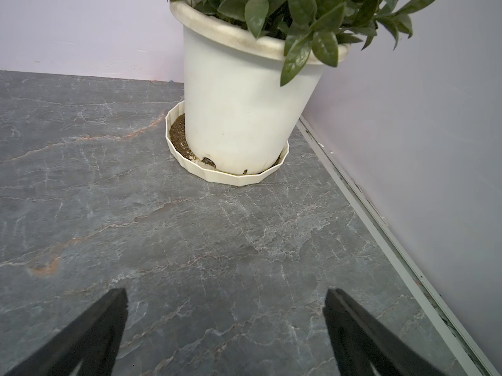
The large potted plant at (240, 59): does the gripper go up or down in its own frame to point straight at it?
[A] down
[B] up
B

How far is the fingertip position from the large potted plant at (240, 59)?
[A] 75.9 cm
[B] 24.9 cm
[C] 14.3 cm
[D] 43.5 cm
C

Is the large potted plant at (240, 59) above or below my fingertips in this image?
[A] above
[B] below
A

